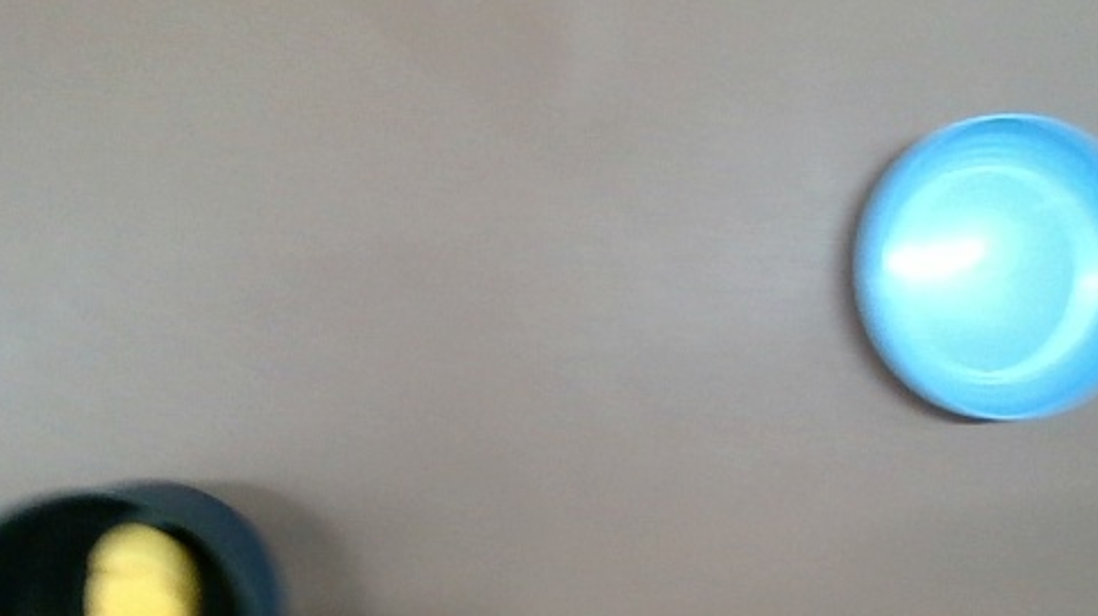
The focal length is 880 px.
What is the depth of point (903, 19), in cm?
57.8
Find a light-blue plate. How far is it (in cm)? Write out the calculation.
Position in the image: (1008, 255)
Opposite edges: (1008, 117), (1008, 419)
Apparent size = 419 - 117 = 302 px
Real size ≈ 19.7 cm
Distance from the camera = focal length * real size / apparent size = 880 * 19.7 / 302 = 57.4 cm
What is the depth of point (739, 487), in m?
0.578
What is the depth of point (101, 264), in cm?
53.7
